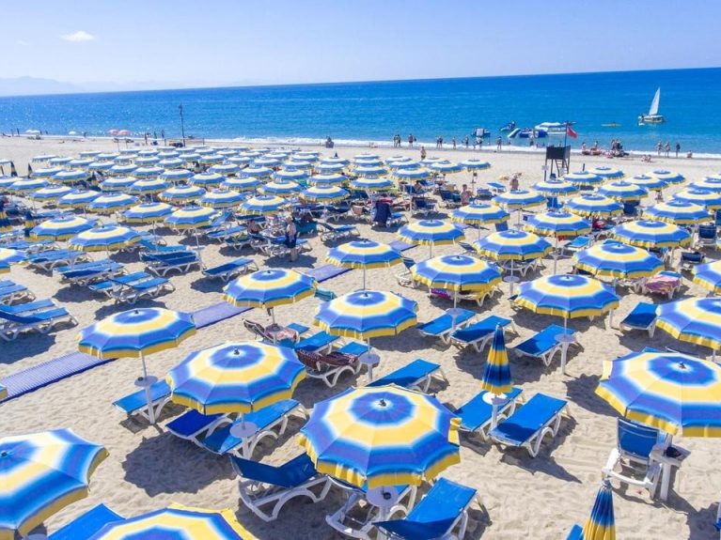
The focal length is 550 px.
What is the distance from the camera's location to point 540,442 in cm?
795

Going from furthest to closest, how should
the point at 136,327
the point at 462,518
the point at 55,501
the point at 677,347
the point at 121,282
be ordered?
the point at 121,282
the point at 677,347
the point at 136,327
the point at 462,518
the point at 55,501

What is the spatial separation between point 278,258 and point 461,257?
8.06 metres

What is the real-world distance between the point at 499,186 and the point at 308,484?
19069mm

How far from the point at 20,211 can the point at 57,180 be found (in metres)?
2.19

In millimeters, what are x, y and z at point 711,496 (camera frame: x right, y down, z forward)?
(4495, 2908, 7180)

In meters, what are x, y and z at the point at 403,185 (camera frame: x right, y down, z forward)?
(2.27, -4.47, 29.08)

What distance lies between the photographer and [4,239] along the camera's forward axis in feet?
62.6

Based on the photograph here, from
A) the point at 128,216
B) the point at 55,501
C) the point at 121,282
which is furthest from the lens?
the point at 128,216

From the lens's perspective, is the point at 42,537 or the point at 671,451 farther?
the point at 671,451

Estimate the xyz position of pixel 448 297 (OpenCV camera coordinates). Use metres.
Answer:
(2.19, 0.68, 13.73)

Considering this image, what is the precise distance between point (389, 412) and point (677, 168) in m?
34.6

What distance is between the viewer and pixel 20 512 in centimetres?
482

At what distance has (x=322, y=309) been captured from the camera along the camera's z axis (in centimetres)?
904

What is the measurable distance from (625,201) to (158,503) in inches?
768

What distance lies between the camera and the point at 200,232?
20925 mm

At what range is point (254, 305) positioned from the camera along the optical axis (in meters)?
9.89

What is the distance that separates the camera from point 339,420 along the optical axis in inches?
231

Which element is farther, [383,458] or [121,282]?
[121,282]

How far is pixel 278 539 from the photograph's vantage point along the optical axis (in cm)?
650

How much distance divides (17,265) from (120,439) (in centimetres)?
1168

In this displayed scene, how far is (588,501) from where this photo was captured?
7.07 metres

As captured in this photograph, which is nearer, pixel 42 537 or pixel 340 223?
pixel 42 537
